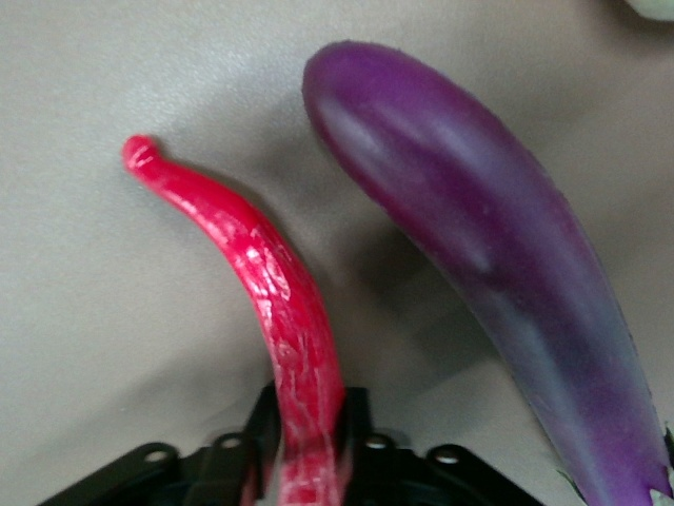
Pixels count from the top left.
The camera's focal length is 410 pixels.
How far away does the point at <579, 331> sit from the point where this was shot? about 12.0 centimetres
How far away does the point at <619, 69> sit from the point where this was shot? about 13.2 centimetres
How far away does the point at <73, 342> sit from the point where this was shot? about 14.3 centimetres
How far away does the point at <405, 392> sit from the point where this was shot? about 16.1 centimetres
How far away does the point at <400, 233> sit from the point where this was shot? about 14.3 centimetres
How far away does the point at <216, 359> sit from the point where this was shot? about 15.0 centimetres
